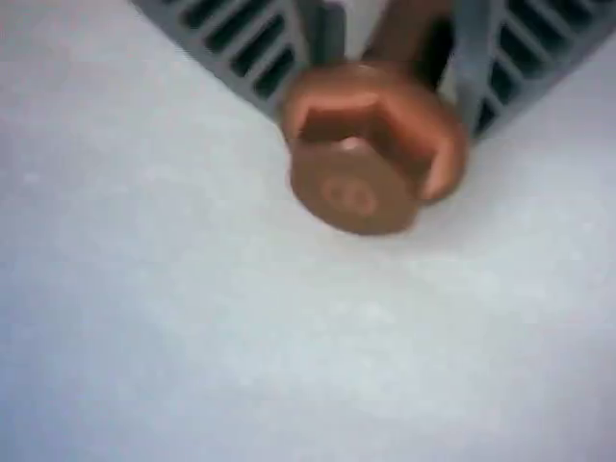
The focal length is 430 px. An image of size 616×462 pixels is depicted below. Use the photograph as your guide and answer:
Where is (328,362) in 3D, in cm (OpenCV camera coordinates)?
(0.8, 4.8, 15.9)

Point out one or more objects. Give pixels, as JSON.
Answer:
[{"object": "copper bolt", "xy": [371, 159]}]

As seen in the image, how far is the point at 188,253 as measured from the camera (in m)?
0.148

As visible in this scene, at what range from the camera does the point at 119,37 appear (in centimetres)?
12.3

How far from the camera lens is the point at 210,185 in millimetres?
138

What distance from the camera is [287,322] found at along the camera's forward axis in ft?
0.505

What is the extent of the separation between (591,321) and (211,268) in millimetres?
128

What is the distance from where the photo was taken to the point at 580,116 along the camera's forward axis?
119mm

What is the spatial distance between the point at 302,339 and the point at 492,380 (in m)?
0.070

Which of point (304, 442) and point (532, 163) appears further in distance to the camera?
point (304, 442)

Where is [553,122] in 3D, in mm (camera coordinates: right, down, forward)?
(68, -30, 120)

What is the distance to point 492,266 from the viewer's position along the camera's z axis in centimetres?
13.9

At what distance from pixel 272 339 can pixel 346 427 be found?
0.049 meters

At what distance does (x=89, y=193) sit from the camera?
0.143m

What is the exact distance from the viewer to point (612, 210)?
12.8 cm

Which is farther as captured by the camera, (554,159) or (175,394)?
(175,394)

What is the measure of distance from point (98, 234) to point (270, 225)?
0.059m
